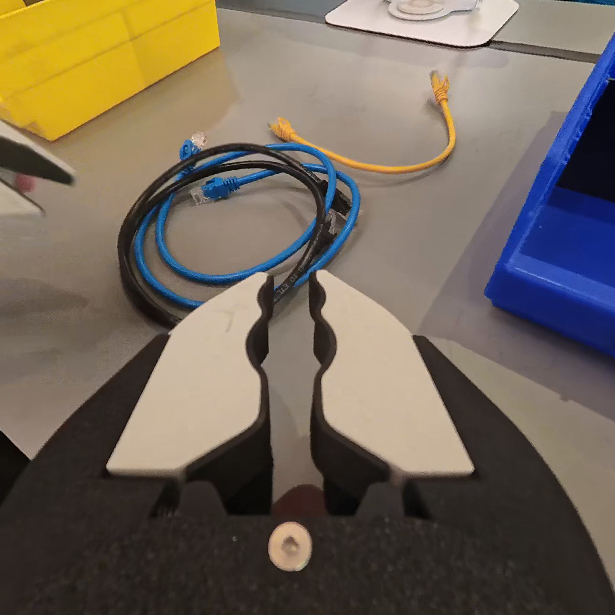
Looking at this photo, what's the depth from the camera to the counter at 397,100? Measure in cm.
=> 37 centimetres
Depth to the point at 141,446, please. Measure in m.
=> 0.07 metres
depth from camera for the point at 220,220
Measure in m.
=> 0.28 metres
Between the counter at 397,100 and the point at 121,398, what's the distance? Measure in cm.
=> 40 centimetres
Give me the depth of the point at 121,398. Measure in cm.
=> 7 centimetres
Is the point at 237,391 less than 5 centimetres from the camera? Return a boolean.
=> false
